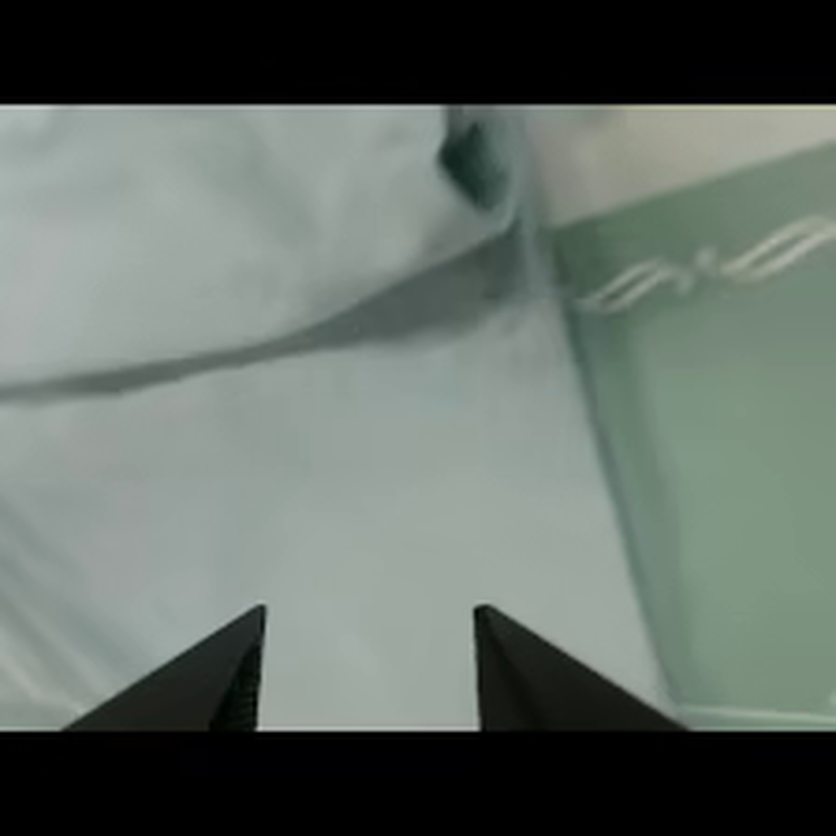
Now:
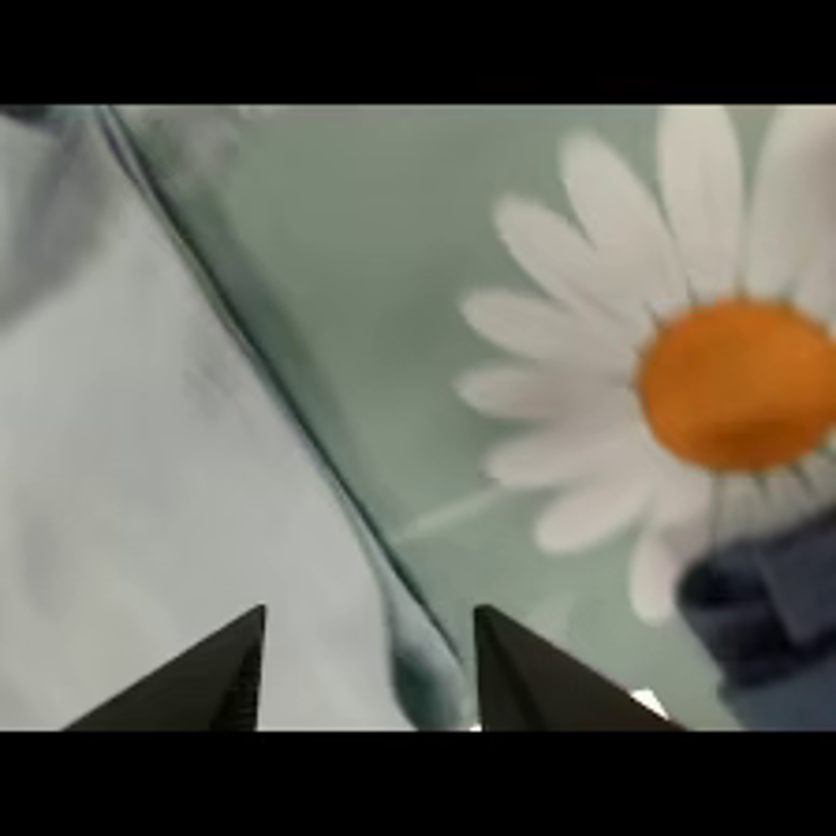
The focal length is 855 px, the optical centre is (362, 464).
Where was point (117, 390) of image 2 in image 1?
[365, 454]
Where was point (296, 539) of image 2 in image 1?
hidden
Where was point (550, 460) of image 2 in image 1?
out of view
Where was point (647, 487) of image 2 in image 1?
out of view
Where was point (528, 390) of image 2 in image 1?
out of view
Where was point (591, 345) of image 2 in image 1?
out of view
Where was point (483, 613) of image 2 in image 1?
on the gripper
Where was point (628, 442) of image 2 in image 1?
out of view
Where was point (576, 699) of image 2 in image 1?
on the gripper
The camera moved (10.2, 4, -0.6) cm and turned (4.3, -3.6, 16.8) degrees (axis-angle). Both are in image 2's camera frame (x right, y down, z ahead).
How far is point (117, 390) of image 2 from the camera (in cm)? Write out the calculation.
Same point in image 1: (365, 454)
Lens distortion: small
Corrected for the turn = (365, 454) rotated by (-4.3, 3.6, -16.8) degrees = (424, 509)
Disparity in x = 424 - 117 = 307 px
Pixels from centre = 424 - 362 = 62 px
Depth = (focal length * move right - pixels from centre * move ahead) / disparity = (855 * 10.2 - 62 * (-0.6)) / 307 = (8721 - (-37.2)) / 307 = 8758.2 / 307 = 28.5 cm
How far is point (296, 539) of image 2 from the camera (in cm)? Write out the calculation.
Same point in image 1: hidden, so can't triangulate
Depth by eye ~ 27.0 cm
